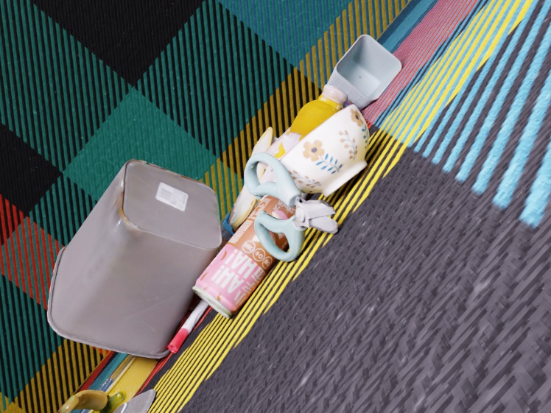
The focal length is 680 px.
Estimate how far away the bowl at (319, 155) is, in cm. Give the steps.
Edges: (294, 181), (367, 126)
Physical size ≈ 9.7 cm
Size in pixels = √((367 - 294)² + (181 - 126)²) = 91 px
Depth = focal length × physical size / size in pixels = 680 × 9.7 / 91 = 72.5 cm
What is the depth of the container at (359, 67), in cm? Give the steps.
Edges: (388, 50), (347, 100)
Physical size ≈ 11.2 cm
Size in pixels = √((388 - 347)² + (100 - 50)²) = 65 px
Depth = focal length × physical size / size in pixels = 680 × 11.2 / 65 = 117.2 cm
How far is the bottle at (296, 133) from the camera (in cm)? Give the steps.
Edges: (340, 90), (257, 176)
Physical size ≈ 16.6 cm
Size in pixels = √((340 - 257)² + (176 - 90)²) = 120 px
Depth = focal length × physical size / size in pixels = 680 × 16.6 / 120 = 94.1 cm
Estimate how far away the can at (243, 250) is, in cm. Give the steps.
Edges: (288, 208), (209, 305)
Physical size ≈ 14.3 cm
Size in pixels = √((288 - 209)² + (305 - 208)²) = 125 px
Depth = focal length × physical size / size in pixels = 680 × 14.3 / 125 = 77.8 cm
